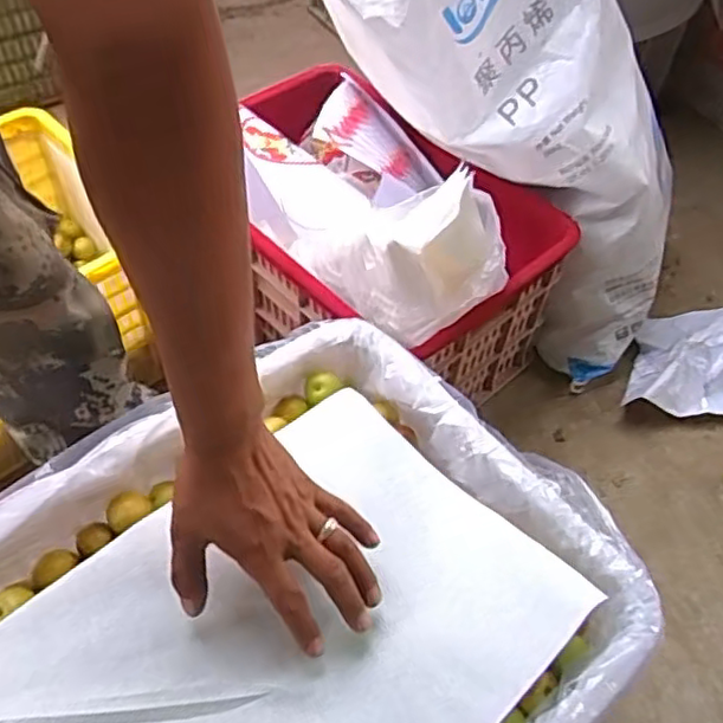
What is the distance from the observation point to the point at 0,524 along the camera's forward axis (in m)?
0.530

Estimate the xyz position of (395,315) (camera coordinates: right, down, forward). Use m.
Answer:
(0.043, -0.055, 0.904)

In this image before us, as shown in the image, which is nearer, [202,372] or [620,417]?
[202,372]

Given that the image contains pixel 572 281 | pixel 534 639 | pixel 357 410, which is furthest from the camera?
pixel 572 281

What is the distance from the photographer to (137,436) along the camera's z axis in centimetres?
57.4

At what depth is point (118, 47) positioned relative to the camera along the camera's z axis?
13.84 inches

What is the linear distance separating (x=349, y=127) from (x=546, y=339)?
1.535 feet

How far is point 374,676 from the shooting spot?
19.74 inches

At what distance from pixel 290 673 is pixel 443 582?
0.129 m

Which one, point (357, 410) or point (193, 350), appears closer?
point (193, 350)

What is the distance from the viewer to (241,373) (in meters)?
0.475

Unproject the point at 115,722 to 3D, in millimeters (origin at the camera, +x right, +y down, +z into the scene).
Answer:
(-155, 228, 462)

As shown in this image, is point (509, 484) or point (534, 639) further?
point (509, 484)

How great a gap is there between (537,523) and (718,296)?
3.263 ft

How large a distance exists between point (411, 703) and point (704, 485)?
0.804m

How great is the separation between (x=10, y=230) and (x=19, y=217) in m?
0.024

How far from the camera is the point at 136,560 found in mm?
535

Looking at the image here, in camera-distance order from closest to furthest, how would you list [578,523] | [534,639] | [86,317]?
[534,639], [578,523], [86,317]

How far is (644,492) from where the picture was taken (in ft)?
3.603

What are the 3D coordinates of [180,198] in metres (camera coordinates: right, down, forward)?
(-0.096, -0.086, 0.402)

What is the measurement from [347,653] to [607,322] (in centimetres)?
81.9

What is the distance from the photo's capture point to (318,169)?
1.021 m

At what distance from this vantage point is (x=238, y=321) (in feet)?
1.511
